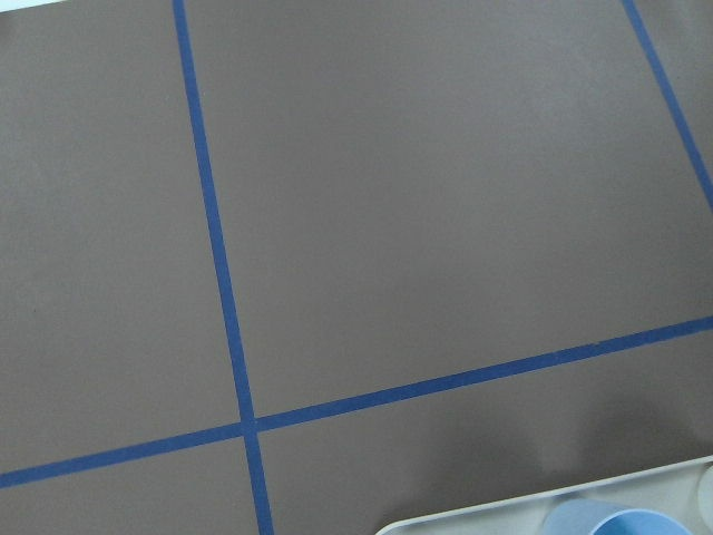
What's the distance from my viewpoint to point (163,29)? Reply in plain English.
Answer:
Measured from the camera, point (163,29) is 16.7 inches away.
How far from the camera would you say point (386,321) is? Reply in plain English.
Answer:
Point (386,321) sits 15.2 inches from the camera.
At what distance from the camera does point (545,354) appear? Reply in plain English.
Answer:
In camera coordinates, point (545,354) has a depth of 15.0 inches.
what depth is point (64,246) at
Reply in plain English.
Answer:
The z-distance from the camera to point (64,246) is 15.4 inches.
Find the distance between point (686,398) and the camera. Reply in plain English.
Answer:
The distance between the lens and point (686,398) is 14.9 inches.
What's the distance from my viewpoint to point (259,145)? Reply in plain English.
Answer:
The estimated depth of point (259,145) from the camera is 16.1 inches.
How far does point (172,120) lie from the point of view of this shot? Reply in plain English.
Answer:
The depth of point (172,120) is 16.2 inches.
